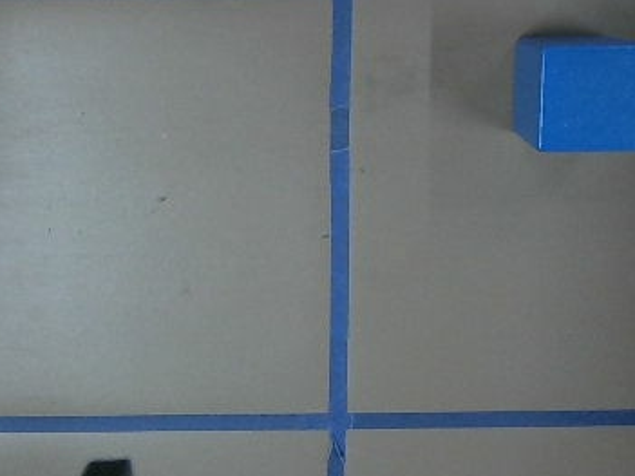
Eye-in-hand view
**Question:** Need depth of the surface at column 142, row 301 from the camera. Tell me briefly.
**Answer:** The depth is 45.5 centimeters.

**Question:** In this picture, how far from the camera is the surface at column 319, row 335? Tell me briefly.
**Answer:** It's roughly 46.3 centimeters from the lens.

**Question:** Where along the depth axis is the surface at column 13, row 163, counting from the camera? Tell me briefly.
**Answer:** The depth is 43.2 centimeters.

